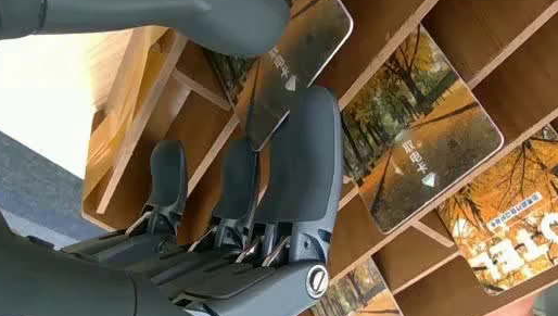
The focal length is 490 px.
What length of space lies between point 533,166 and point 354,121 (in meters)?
0.061

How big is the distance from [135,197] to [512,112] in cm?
18.1

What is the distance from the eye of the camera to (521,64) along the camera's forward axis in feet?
0.483

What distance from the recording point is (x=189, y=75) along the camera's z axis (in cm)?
16.4

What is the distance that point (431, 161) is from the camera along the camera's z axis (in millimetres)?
146

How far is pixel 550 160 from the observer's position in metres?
0.153

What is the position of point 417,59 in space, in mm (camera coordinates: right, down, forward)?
(42, -30, 149)

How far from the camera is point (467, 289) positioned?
20.8cm

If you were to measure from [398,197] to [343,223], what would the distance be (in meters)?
0.060

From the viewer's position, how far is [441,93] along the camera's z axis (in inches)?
5.60

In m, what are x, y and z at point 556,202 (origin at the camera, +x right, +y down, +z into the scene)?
(0.089, 0.014, 0.153)

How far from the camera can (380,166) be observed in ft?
0.535

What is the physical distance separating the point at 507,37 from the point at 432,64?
0.074 ft

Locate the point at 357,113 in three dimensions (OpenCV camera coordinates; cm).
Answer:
(2.8, -1.6, 17.0)

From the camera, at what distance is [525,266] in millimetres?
163

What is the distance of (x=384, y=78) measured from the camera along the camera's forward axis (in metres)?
0.159

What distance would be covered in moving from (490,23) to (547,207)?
6.5 cm
